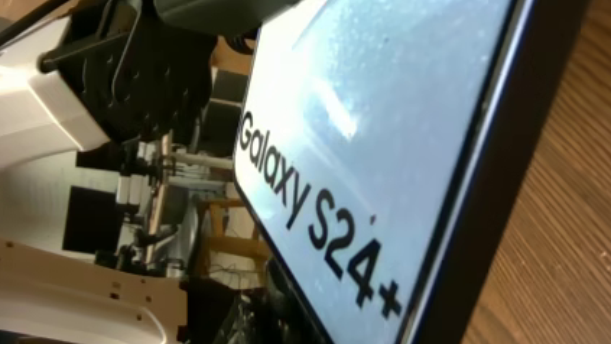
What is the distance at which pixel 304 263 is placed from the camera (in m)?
0.072

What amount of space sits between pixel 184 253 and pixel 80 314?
1.604 meters

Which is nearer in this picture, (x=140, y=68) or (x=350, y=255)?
(x=350, y=255)

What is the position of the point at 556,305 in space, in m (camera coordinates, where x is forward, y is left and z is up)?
(0.259, -0.136, -0.072)

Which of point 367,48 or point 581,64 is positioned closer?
point 367,48

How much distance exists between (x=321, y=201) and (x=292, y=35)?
0.111 ft

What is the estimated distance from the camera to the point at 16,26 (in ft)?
0.796

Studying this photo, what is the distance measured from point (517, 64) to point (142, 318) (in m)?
0.395

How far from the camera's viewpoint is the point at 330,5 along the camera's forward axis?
72mm

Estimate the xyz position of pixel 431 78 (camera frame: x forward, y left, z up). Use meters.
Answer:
(0.049, -0.013, 0.010)

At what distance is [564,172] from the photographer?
26.4cm

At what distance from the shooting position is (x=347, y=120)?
0.210ft

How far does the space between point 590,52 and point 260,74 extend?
234 mm

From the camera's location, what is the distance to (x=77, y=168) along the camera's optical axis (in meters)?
2.589

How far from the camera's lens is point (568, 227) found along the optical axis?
25.7 centimetres

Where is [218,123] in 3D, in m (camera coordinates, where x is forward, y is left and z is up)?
(3.206, 0.596, 0.335)

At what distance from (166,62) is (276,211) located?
5.86 inches

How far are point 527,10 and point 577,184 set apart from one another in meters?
0.252

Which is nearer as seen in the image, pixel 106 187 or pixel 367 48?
pixel 367 48

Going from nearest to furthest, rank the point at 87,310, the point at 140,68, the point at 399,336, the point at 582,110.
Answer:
the point at 399,336
the point at 140,68
the point at 582,110
the point at 87,310

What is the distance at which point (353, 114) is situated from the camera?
0.206 feet

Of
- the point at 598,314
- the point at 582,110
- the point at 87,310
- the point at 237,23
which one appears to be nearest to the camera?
the point at 237,23

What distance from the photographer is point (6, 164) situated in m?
0.245
